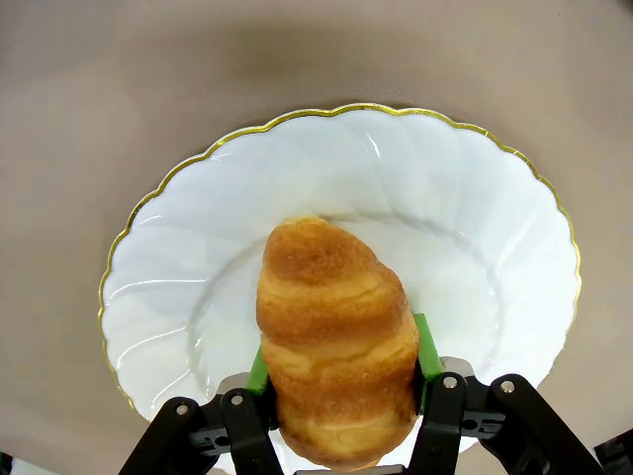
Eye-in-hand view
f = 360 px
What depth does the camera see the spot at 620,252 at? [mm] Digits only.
150
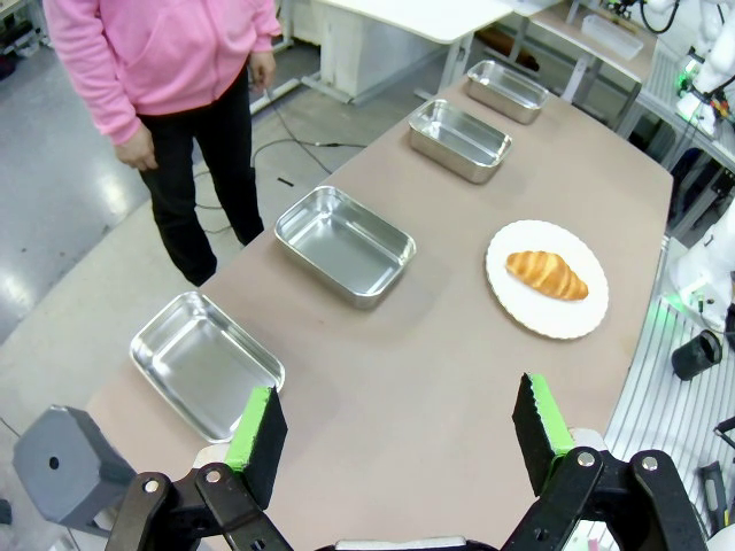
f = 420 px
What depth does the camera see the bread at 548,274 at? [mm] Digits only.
604
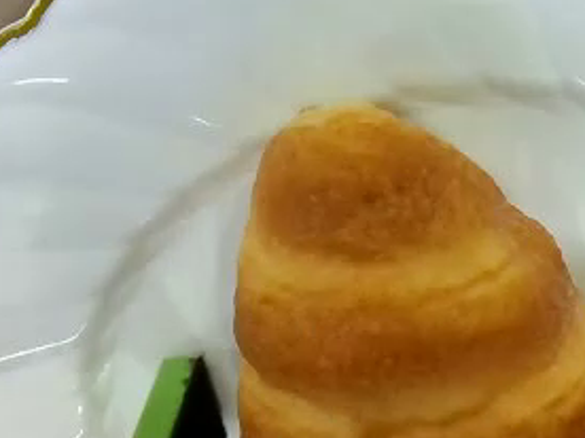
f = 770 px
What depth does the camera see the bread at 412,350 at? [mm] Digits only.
97
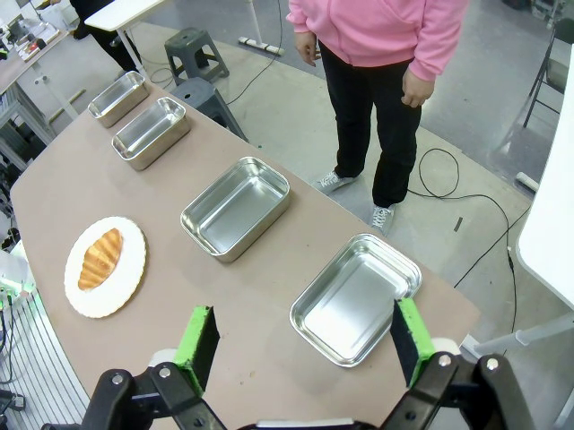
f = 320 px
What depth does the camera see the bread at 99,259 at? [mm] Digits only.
570
